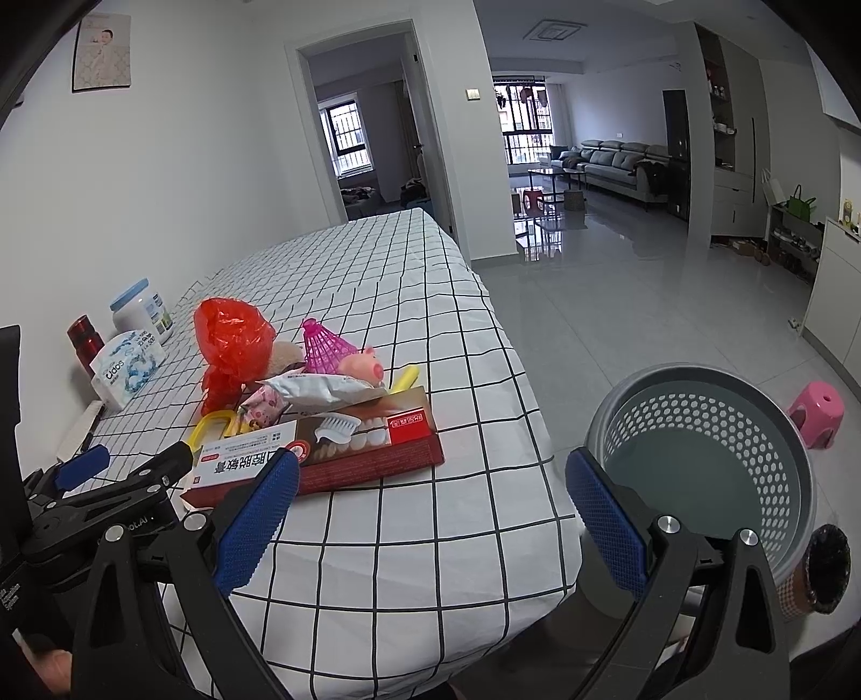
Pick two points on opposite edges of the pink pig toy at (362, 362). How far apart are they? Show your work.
Real size ≈ 4.2 cm
Opposite edges: (344, 357), (384, 370)
Apparent size = √((384 − 344)² + (370 − 357)²) = 42 px
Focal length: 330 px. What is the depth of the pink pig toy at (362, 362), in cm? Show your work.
Depth = focal length × real size / apparent size = 330 × 4.2 / 42 = 33.0 cm
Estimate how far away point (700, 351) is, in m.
1.260
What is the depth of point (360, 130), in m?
4.805
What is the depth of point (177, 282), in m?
0.837
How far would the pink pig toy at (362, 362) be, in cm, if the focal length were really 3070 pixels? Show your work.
Depth = focal length × real size / apparent size = 3070 × 4.2 / 42 = 307.0 cm
